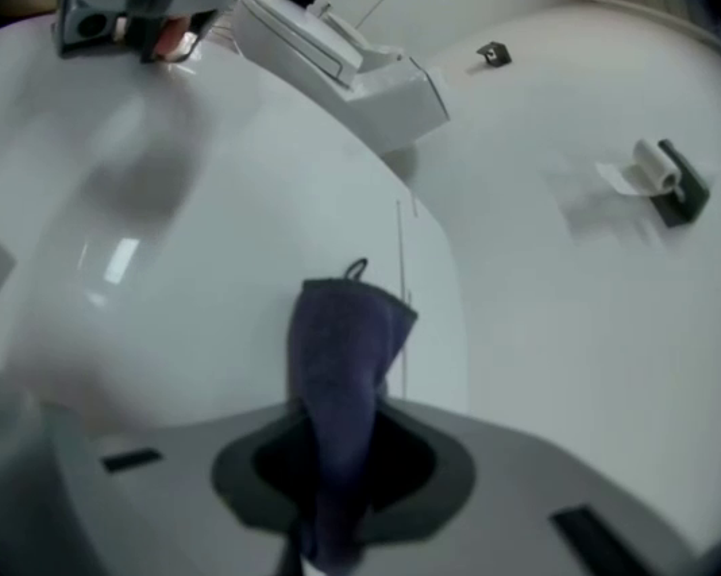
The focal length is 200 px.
How far is the cloth near [339, 390] from me, looking through this camera? 7.9 cm
How far is the spot at [340, 352] from me, looking through this camera? 8.6 cm
How far is the spot at [323, 127] from me, looking through this camera? 16.5 cm
How far is the spot at [262, 259] from me, looking through this camera? 9.7 cm
